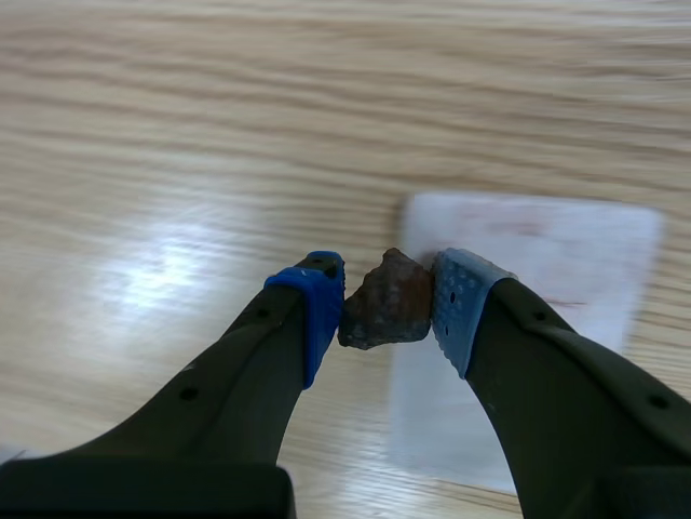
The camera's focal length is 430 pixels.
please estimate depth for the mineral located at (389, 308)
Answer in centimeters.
12.8 cm
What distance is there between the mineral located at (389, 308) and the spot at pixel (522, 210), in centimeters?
4.7 cm
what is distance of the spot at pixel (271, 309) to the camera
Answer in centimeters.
10.2 cm
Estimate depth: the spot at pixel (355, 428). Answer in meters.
0.164 m
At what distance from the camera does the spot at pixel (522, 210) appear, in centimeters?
10.6 cm
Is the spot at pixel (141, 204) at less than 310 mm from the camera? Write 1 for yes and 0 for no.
1
